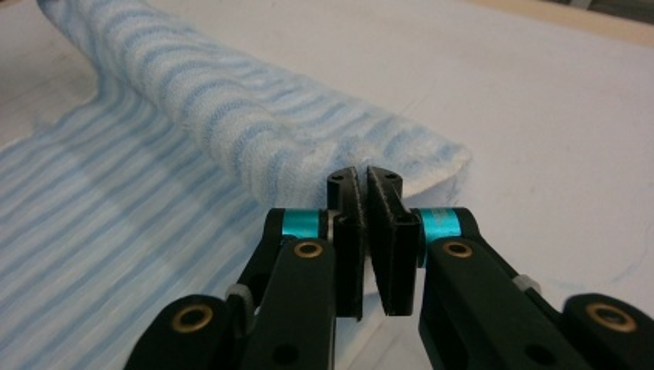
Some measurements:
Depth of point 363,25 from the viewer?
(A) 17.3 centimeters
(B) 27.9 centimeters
B
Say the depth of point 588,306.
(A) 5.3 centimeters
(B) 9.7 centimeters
A
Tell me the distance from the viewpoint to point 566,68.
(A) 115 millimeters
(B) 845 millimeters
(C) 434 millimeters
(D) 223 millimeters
D
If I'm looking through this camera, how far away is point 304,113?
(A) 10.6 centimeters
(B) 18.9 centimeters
B
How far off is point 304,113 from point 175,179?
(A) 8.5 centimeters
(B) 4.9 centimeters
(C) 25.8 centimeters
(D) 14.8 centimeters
A
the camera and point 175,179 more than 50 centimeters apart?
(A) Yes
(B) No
B
